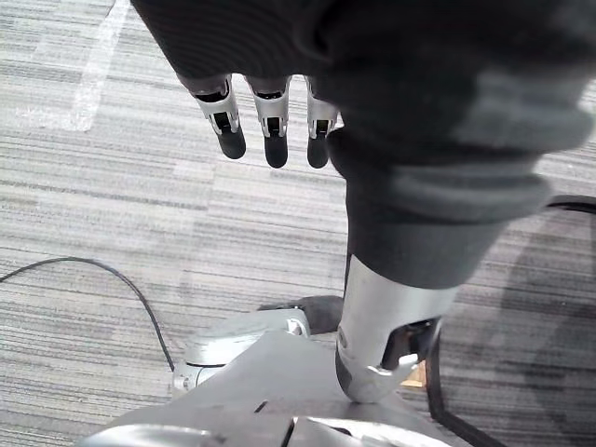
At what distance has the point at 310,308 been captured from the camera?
0.497 meters

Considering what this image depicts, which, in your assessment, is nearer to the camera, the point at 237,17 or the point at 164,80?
the point at 237,17

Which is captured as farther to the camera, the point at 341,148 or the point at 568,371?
the point at 568,371

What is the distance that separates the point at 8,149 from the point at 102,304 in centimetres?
36.0

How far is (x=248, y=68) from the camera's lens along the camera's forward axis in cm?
8.1

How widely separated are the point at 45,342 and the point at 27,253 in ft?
0.526

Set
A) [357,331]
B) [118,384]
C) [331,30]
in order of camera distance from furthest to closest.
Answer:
[118,384] → [357,331] → [331,30]

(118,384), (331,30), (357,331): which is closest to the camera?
(331,30)

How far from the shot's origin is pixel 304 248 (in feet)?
1.719

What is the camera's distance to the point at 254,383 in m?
0.134

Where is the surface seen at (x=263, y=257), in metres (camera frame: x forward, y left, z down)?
(0.516, 0.081, 0.046)

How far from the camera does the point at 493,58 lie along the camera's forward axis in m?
0.041

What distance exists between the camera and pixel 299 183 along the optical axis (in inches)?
21.73

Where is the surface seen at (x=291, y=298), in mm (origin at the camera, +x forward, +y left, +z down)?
(502, 29, 118)

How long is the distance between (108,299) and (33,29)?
60.1 cm

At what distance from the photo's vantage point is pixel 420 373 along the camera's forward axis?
480 millimetres

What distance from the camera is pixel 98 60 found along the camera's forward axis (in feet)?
1.878

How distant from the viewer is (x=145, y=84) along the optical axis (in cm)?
57.1

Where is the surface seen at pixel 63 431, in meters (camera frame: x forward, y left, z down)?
(0.448, 0.396, 0.324)

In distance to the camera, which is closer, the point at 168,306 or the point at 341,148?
the point at 341,148

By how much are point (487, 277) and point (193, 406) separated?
57.0 cm

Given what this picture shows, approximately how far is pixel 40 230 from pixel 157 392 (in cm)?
36.1
